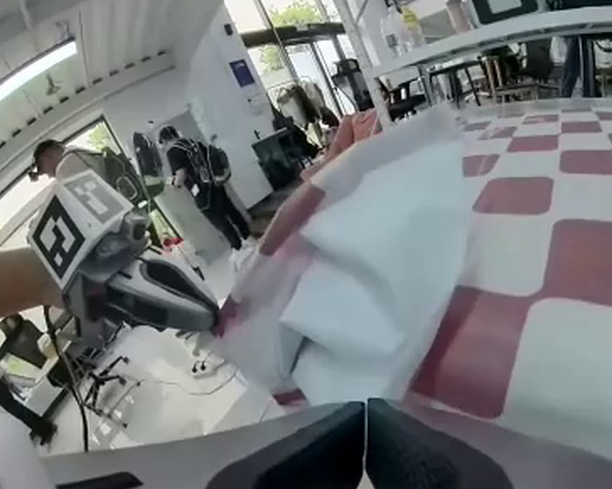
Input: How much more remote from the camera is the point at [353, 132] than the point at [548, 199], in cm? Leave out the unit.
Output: 194.9
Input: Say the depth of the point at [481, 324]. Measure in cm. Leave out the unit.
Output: 10.5
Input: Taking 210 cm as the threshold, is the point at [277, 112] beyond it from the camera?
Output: yes
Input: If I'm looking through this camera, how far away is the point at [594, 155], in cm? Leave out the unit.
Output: 16.3
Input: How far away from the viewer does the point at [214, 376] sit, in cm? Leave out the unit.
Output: 143.7
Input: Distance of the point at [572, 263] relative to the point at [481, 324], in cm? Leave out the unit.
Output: 7.2
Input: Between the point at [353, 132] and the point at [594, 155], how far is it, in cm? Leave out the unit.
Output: 211.9
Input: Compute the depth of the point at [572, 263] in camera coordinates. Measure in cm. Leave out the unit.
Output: 9.6
